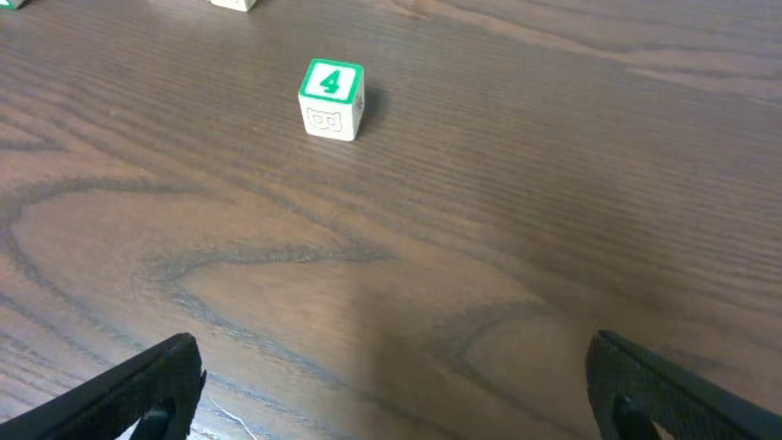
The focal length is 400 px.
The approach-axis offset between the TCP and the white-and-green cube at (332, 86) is 6 in.
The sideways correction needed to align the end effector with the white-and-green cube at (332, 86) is 1 in left.
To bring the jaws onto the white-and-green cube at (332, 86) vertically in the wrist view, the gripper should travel 2 in up.
